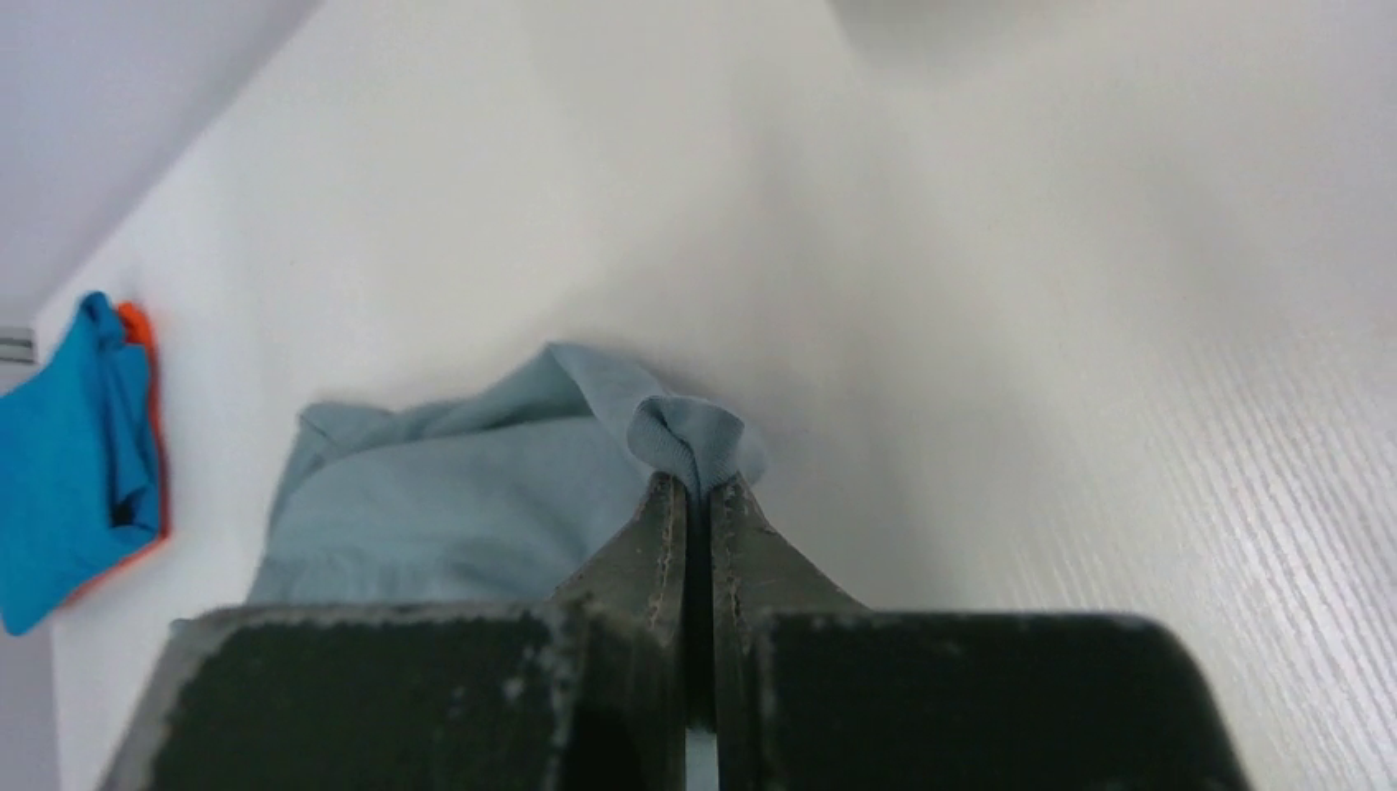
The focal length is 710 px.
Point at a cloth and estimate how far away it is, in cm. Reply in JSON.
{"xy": [79, 457], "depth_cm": 55.5}
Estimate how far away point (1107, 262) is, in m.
0.245
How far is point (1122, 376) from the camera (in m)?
0.240
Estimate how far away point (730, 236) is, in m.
0.323
